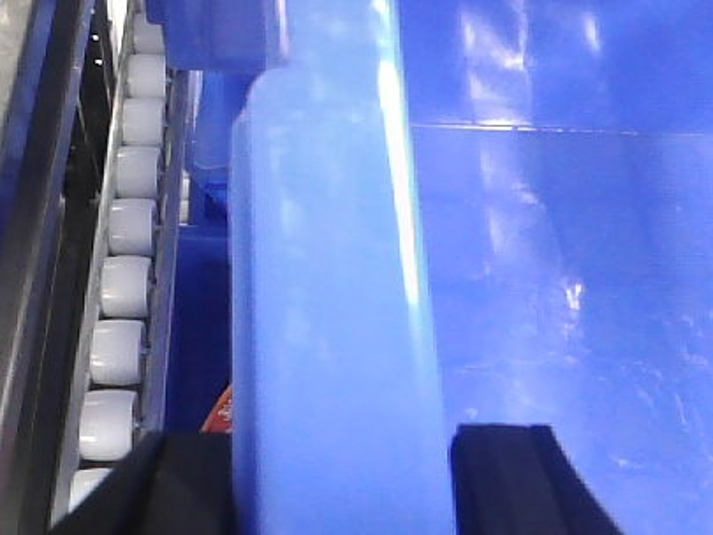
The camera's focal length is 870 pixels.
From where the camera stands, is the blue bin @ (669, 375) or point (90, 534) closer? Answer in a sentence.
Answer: Checking the blue bin @ (669, 375) against point (90, 534), the one with less depth is point (90, 534).
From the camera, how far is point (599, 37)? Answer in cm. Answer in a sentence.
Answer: From the viewpoint of this photo, point (599, 37) is 28.7 centimetres away.
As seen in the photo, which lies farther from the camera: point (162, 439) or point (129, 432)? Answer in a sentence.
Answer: Between point (162, 439) and point (129, 432), the one lying at greater depth is point (129, 432).
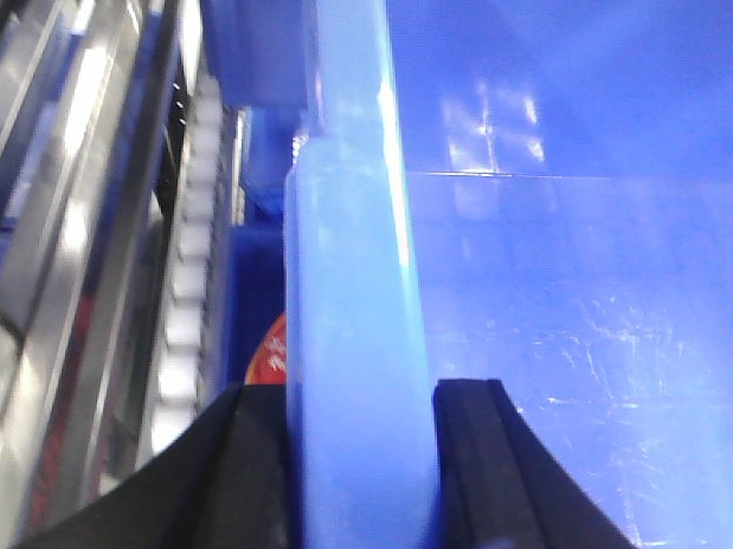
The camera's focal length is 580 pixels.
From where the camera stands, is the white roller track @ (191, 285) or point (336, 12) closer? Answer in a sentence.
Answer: Checking the white roller track @ (191, 285) against point (336, 12), the one with less depth is point (336, 12).
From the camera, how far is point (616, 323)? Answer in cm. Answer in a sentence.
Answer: From the viewpoint of this photo, point (616, 323) is 30.4 centimetres away.
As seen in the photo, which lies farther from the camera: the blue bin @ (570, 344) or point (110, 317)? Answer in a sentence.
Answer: Between the blue bin @ (570, 344) and point (110, 317), the one lying at greater depth is point (110, 317).
